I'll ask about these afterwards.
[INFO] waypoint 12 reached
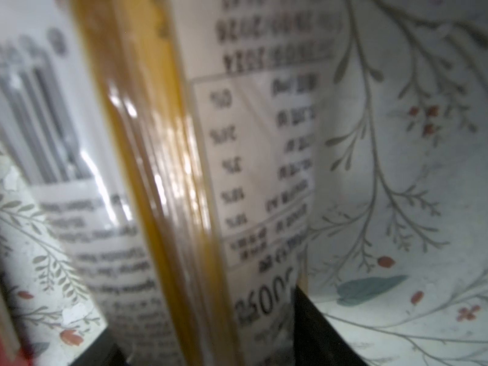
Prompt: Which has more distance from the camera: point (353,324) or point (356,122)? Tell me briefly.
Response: Point (353,324) is farther.

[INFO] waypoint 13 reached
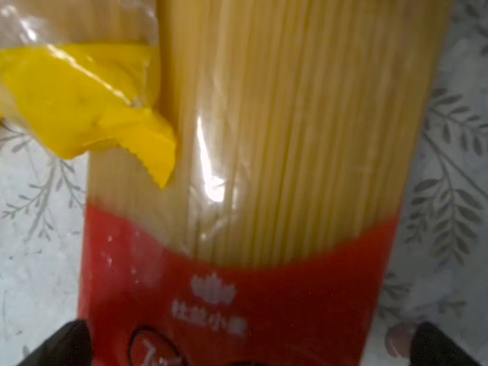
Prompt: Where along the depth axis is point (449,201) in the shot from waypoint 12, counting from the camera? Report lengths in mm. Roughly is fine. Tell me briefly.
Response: About 91 millimeters.

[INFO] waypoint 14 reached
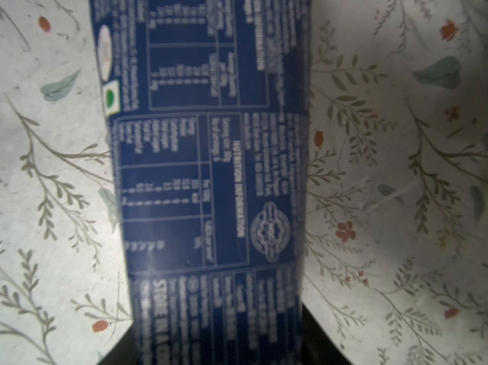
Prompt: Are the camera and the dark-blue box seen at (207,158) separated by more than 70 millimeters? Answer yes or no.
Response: no

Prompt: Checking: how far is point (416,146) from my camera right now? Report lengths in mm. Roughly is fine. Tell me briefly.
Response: Depth: 148 millimeters.

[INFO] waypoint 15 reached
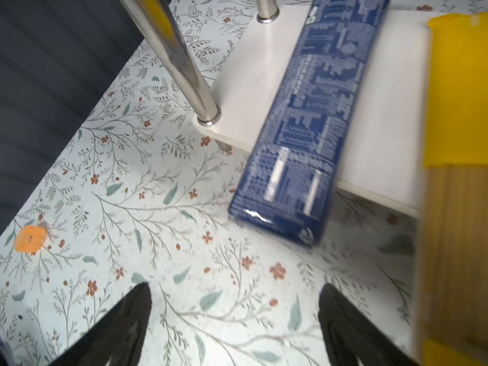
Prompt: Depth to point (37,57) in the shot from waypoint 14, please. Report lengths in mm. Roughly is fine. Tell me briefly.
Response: Roughly 108 millimeters from the viewpoint.

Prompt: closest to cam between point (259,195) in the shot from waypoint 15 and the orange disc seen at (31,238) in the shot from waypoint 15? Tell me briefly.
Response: It's point (259,195) in the shot from waypoint 15.

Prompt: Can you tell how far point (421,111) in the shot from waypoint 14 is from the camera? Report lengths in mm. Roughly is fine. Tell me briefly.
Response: Point (421,111) in the shot from waypoint 14 sits about 145 millimeters away.

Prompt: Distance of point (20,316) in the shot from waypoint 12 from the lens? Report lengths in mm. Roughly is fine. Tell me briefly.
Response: Somewhere near 90 millimeters.

